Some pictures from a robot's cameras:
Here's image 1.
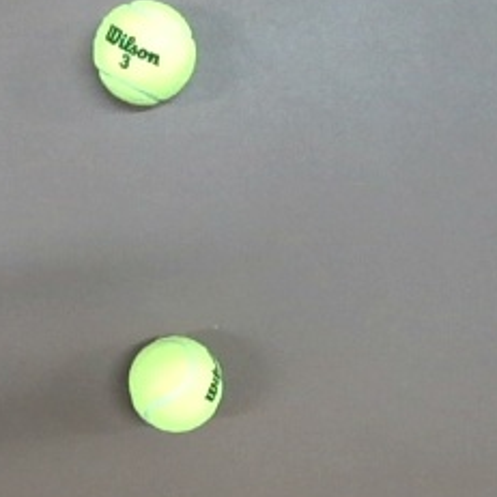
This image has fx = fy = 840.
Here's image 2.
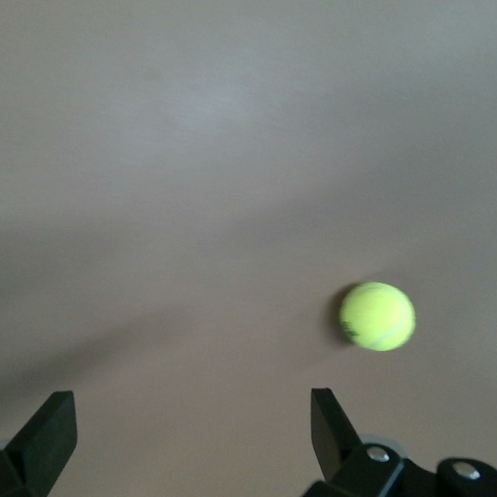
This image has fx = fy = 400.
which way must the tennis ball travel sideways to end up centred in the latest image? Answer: left
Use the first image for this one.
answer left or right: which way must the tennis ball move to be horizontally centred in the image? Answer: right
